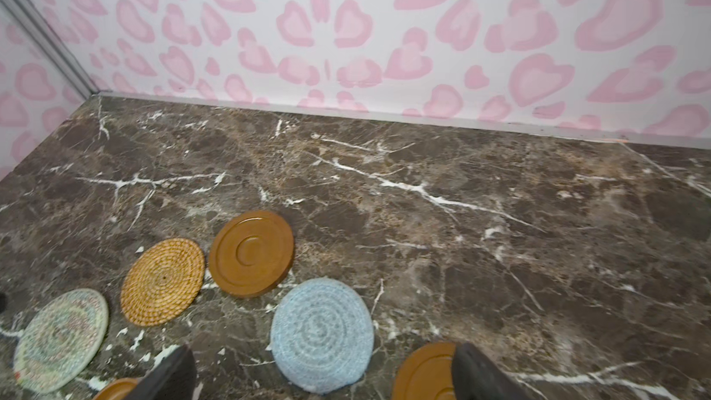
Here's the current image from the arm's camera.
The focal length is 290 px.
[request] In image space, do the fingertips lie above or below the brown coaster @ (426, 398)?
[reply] Above
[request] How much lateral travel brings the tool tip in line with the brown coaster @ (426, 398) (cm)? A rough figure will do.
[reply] Right by 10 cm
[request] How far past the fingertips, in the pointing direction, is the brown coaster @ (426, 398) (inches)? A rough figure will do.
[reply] 4 in
